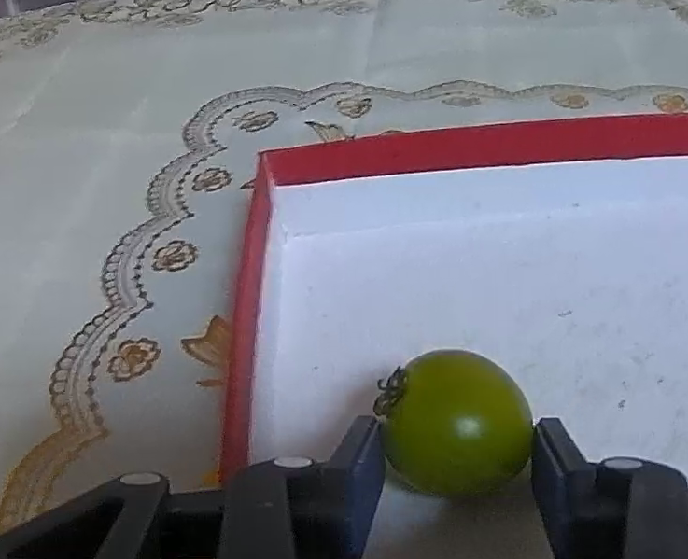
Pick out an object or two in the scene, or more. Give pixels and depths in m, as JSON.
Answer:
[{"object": "green tomato", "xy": [456, 422], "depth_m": 0.140}, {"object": "red tray", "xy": [572, 132], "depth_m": 0.230}]

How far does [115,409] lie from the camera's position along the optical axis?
0.200 metres

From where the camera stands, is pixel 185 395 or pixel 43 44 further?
pixel 43 44

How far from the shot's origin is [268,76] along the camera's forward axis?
365 millimetres

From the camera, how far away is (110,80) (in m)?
0.387

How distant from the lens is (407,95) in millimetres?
330

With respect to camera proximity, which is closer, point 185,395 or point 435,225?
point 185,395

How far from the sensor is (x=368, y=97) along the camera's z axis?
33.3 cm

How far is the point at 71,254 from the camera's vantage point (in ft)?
0.856

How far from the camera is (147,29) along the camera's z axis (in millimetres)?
446

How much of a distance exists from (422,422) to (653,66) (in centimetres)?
28.8

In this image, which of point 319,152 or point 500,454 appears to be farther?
point 319,152

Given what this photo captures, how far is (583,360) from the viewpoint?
189 millimetres

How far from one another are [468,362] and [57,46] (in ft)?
1.381

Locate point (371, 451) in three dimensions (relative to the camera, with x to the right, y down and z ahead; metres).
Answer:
(0.005, 0.032, 0.127)

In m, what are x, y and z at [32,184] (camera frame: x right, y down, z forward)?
(-0.150, -0.043, 0.306)

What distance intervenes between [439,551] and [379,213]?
124 millimetres
